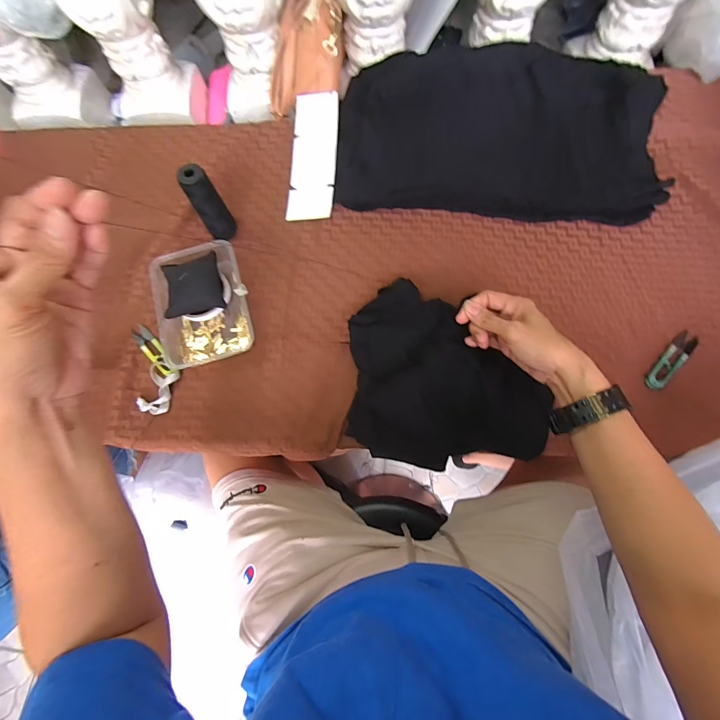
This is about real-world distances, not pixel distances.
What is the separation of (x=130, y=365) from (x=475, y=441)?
472mm

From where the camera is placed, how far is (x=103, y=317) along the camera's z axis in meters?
0.52

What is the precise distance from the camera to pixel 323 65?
1.904ft

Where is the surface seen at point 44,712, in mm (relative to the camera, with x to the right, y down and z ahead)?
(-194, 217, 222)

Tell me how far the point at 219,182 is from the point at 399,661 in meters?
0.66

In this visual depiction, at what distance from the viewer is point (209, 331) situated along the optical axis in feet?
1.69

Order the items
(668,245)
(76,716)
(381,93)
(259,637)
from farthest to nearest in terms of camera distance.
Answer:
(381,93)
(668,245)
(259,637)
(76,716)

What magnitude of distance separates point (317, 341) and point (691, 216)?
0.58 metres

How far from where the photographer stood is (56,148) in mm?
588

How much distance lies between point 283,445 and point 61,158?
1.955 feet

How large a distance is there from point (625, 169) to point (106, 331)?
0.79 meters

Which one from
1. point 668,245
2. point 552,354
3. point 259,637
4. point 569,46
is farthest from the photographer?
point 569,46

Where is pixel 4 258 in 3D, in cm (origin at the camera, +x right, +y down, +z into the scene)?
(-20.7, -5.9, 21.0)

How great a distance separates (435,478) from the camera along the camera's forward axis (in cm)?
104.9

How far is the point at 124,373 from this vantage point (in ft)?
1.61

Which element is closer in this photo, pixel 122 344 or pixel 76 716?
pixel 76 716

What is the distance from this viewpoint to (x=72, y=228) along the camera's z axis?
0.660 feet

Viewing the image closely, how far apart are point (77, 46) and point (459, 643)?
1465mm

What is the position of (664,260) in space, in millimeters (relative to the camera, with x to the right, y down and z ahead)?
(437, -143, 519)

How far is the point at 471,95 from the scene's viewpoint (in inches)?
22.02

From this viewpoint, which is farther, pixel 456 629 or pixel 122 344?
pixel 122 344

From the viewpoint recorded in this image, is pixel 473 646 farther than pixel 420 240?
No

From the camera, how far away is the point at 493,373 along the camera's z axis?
0.46m
